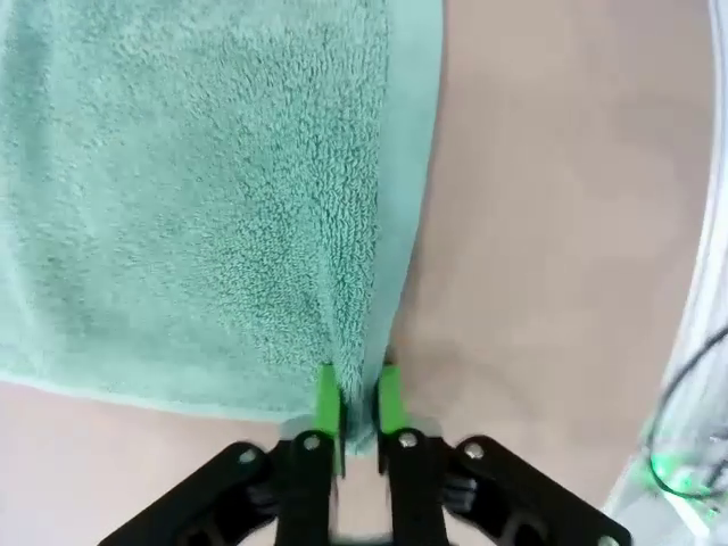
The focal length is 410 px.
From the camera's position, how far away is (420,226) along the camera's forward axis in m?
0.14

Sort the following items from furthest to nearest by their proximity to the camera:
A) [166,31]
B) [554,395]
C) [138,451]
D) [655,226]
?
[138,451] → [554,395] → [655,226] → [166,31]

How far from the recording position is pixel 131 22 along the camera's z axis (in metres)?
0.11

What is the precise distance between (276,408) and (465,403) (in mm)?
77

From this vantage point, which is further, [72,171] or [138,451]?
[138,451]

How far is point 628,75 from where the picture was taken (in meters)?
0.11

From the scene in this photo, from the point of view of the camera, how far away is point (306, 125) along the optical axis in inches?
4.84

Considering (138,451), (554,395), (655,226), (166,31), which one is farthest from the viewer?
(138,451)

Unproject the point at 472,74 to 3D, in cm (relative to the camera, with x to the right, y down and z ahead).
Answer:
(3.6, -6.7, 12.0)

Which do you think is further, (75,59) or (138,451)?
(138,451)

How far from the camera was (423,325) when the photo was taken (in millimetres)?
149

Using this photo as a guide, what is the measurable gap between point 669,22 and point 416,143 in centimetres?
11.8

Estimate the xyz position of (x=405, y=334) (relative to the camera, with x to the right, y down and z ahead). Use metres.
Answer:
(0.016, 0.020, 0.150)

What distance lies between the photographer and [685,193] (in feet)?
0.41

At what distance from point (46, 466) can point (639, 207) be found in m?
0.36

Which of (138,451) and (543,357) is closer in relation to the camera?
(543,357)

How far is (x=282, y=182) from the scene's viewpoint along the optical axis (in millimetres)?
130

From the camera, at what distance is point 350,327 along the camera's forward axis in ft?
0.46

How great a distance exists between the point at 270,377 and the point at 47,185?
12.1 centimetres

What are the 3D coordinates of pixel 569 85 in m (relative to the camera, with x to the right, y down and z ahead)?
(0.071, -0.066, 0.118)

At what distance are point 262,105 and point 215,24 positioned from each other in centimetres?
3.3

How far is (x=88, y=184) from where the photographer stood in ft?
0.42
